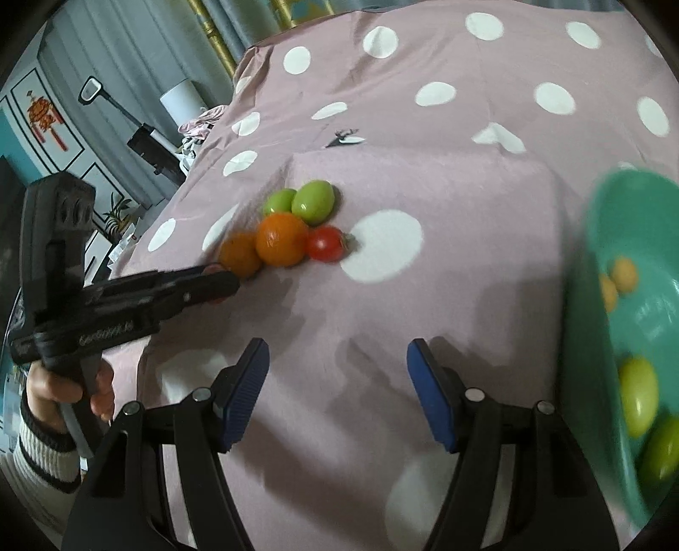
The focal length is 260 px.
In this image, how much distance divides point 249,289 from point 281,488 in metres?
0.17

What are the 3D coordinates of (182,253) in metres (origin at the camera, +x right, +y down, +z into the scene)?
(-0.212, -0.031, 0.302)

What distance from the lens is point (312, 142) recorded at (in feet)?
1.16

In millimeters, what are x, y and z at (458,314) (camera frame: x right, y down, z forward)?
(68, 22, 138)

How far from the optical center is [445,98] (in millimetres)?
304

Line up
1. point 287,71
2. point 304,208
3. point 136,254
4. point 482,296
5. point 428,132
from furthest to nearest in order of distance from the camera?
point 287,71, point 136,254, point 428,132, point 304,208, point 482,296

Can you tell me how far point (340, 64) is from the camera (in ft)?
1.26

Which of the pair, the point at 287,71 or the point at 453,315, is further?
the point at 287,71

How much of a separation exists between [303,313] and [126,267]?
41.7cm

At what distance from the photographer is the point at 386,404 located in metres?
0.13

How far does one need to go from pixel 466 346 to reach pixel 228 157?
0.50 metres

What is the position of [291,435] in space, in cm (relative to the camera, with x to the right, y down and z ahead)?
(-3.1, 9.9, 13.8)

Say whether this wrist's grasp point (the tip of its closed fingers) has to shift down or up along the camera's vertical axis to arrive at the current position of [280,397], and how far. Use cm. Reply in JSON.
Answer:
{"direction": "down", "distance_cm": 4.4}

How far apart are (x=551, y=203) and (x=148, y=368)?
0.34m

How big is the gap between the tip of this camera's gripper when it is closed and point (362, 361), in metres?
0.03

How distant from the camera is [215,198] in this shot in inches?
14.00

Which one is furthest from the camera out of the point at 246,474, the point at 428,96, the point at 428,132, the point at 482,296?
the point at 428,96

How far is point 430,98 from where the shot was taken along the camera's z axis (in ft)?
1.05

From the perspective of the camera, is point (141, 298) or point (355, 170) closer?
point (141, 298)

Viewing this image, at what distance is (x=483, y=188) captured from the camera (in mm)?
178

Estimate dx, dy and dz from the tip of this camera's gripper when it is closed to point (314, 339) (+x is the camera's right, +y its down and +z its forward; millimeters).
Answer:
(-19, 7, 46)

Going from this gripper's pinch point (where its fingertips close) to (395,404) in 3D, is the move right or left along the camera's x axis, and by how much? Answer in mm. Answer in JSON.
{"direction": "right", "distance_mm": 29}

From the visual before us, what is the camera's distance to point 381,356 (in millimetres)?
149

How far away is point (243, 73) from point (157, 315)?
2.067 ft

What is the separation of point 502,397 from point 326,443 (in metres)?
0.10

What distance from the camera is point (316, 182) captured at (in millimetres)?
234

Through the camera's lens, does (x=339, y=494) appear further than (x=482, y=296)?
No
